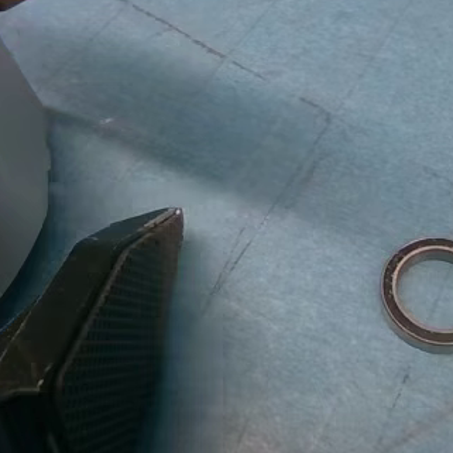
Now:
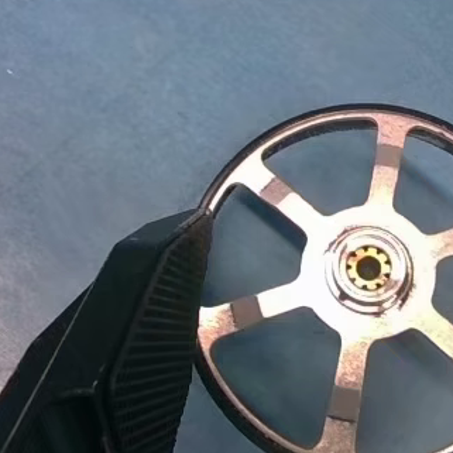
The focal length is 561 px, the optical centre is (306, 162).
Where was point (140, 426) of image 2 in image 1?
on the gripper
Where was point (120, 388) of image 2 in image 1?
on the gripper
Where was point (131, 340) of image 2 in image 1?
on the gripper
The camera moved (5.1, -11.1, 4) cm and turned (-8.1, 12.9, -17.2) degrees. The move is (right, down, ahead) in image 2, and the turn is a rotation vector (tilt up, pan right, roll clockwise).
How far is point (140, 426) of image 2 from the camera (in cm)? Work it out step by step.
Same point in image 1: it moves with the camera, so can't triangulate
Depth by eye ≈ 6.8 cm
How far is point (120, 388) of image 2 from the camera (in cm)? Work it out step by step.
Same point in image 1: it moves with the camera, so can't triangulate
Depth by eye ≈ 6.3 cm
